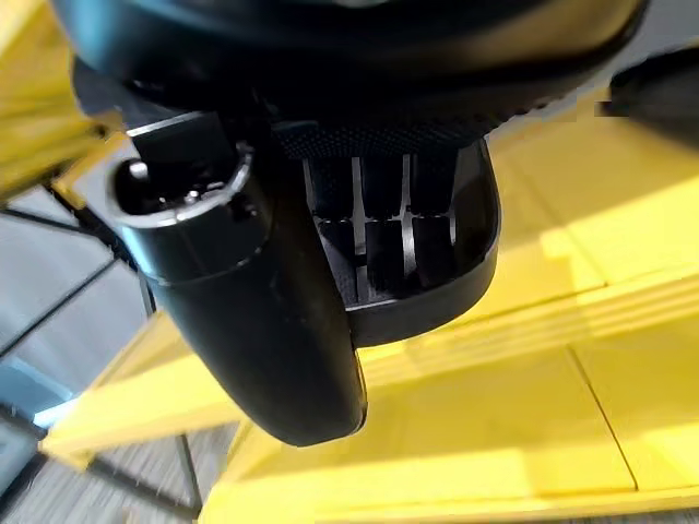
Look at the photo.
Q: Please compare the spot at (284, 403) and the spot at (573, 34) and say which is nearer to the camera. Answer in a sentence.
A: The spot at (573, 34) is in front.
Q: State how much farther from the camera the spot at (492, 243) is than the spot at (314, 296). Answer in a sentence.
A: The spot at (492, 243) sits 2.9 cm further back.
Q: Depth-wise, which is further back, the spot at (619, 20) or the spot at (327, 414)? Answer in a sentence.
A: That would be the spot at (327, 414).
Q: Tell me how far it is between the spot at (284, 403) and the spot at (249, 332). Tell me briefly.
A: Just about 2.3 cm.
Q: The spot at (492, 243) to the spot at (619, 20), how far? Tell me briefly.
A: Straight line: 5.4 cm.
Q: Can you estimate how far the spot at (327, 414) is from the spot at (573, 34)? Answer in a sentence.
A: My estimate is 8.1 cm.
Q: Is the spot at (249, 332) more than 11 cm from where the picture was taken? Reply YES or NO.
A: NO
